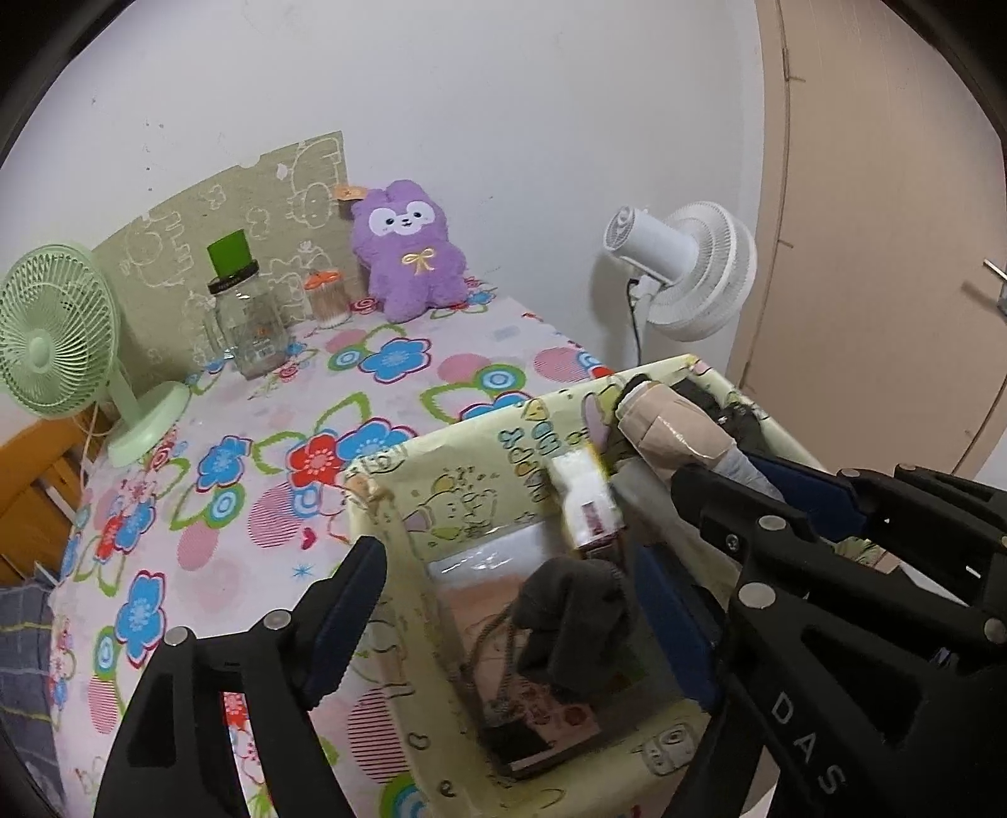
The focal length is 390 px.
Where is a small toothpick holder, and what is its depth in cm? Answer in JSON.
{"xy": [328, 295], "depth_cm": 46.3}
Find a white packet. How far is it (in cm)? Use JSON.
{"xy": [585, 496], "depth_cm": 15.8}
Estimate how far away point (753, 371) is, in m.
1.08
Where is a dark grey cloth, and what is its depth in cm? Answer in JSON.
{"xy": [573, 617], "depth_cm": 11.8}
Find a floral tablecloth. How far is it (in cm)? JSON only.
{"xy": [251, 440], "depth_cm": 33.3}
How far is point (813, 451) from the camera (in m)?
0.94
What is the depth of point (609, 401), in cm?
19.0
